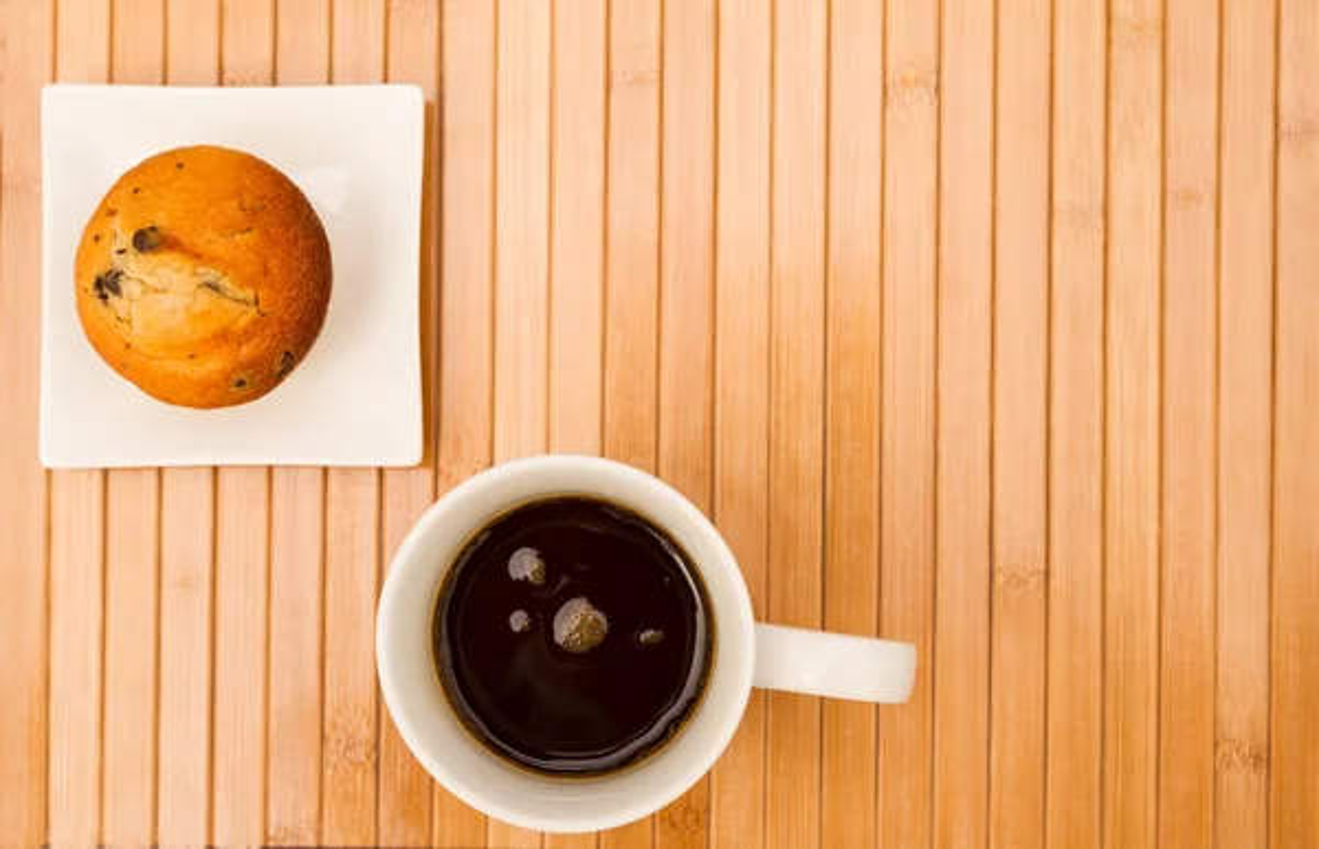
The distance from the camera to the cup rim is 347mm.
The estimated depth of the black coffee from the camera is 363mm.
The true width of the square ceramic dish is 96mm.
The width across the white ceramic cup near (702, 729) works out to 81mm.
Width-wise, the muffin near (203, 278) comes in at 61mm.
